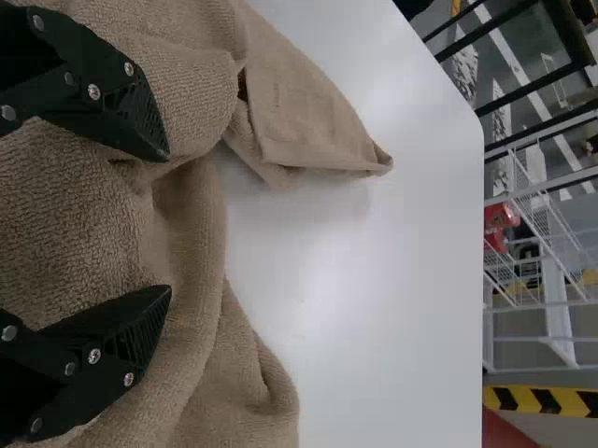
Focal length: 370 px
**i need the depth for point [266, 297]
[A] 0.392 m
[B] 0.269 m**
B

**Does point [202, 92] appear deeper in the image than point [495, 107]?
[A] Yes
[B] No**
B

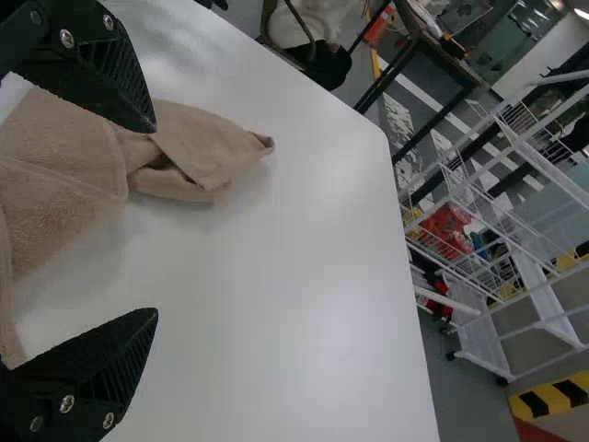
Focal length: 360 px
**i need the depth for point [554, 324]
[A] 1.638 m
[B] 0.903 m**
A

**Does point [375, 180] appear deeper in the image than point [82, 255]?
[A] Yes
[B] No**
A

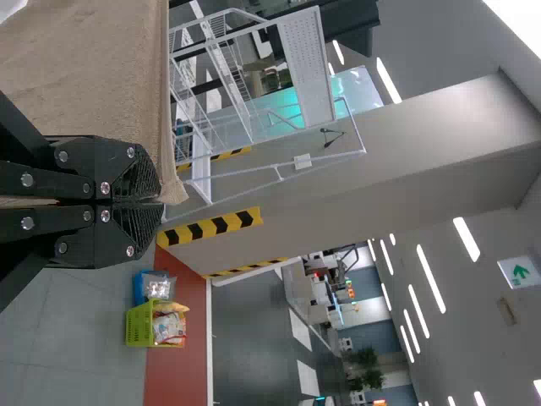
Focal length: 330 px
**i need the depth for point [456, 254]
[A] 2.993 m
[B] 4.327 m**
B

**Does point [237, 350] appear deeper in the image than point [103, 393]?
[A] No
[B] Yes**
B

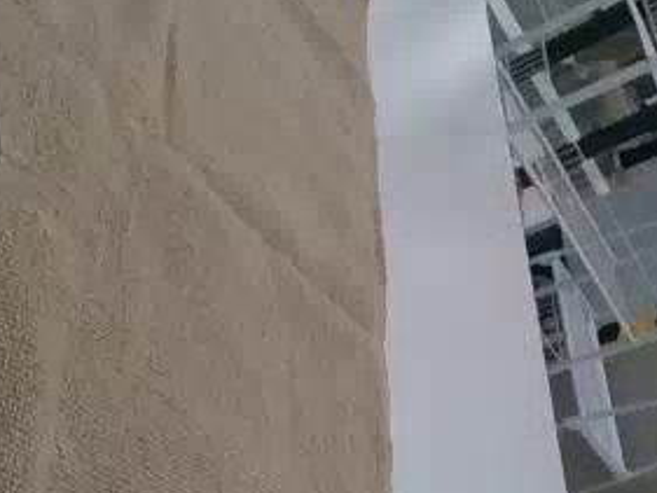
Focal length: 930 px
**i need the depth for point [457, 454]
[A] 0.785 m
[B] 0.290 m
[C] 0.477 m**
C

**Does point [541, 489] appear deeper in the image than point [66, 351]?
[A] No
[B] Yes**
B

